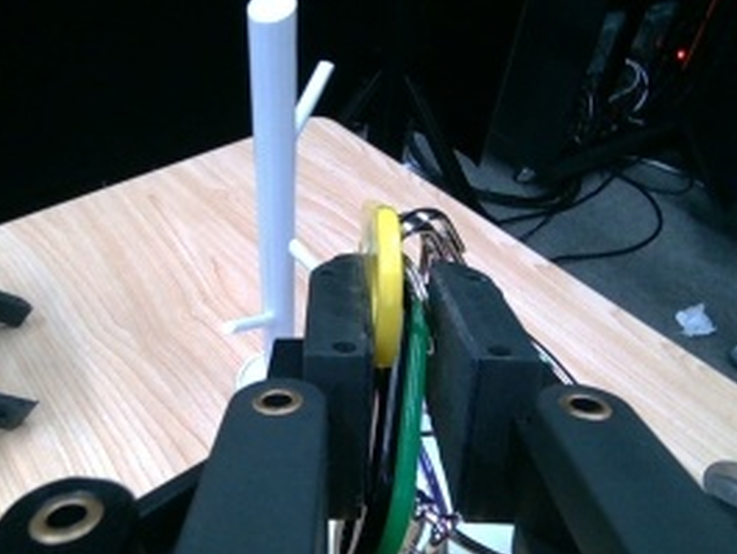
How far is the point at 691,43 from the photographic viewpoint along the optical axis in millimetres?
1752

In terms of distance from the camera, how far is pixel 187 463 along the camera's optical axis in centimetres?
37.3

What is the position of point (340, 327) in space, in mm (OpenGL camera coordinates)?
(-4, -7, -85)

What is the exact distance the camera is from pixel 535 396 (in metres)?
0.076

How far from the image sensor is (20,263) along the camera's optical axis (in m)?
0.496

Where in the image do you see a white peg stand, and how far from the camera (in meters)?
[273, 165], 0.288 meters

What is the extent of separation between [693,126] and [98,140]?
61.99 inches

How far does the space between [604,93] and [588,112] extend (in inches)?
3.59

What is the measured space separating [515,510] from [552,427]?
16 mm

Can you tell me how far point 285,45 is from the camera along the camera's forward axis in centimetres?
24.4

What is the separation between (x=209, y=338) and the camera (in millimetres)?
450

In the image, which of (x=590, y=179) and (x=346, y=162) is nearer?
(x=346, y=162)

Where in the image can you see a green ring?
(401, 480)

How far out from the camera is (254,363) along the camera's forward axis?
1.369 feet

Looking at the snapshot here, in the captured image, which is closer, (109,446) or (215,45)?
(109,446)

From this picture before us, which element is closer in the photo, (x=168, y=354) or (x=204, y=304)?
(x=168, y=354)

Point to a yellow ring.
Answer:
(387,271)

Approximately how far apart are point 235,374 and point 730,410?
353 mm

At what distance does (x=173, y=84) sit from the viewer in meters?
1.056

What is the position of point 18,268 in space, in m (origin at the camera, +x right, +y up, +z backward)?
(-0.291, 0.007, -0.490)
